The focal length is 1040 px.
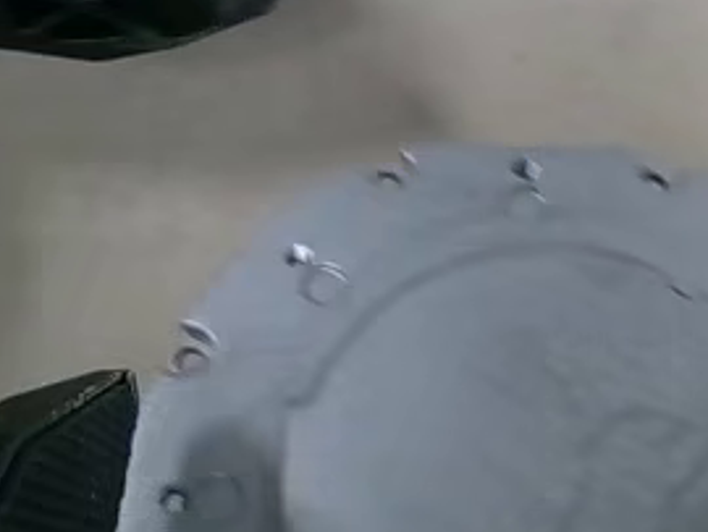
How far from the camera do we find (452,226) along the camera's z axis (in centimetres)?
10.9

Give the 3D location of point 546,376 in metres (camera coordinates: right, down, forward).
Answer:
(0.022, 0.013, 0.117)

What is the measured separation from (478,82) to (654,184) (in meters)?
0.08

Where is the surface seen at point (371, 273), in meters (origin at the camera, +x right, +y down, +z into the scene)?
(0.002, 0.001, 0.106)

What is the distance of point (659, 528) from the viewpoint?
108mm

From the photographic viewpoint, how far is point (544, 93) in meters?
0.20

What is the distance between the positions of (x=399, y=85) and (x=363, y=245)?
0.10 m

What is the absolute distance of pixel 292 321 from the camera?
10.5cm

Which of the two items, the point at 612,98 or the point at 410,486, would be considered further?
the point at 612,98

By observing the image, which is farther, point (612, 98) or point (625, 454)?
point (612, 98)

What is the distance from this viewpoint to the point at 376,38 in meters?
0.21

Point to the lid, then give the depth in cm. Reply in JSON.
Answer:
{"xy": [562, 499], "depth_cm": 11.0}

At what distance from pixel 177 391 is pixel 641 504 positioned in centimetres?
5.3

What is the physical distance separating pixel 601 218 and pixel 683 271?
0.01 metres

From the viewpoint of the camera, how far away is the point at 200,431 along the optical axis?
0.389ft

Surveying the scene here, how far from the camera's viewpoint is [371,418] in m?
0.12

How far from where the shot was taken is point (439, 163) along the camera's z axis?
0.12 m
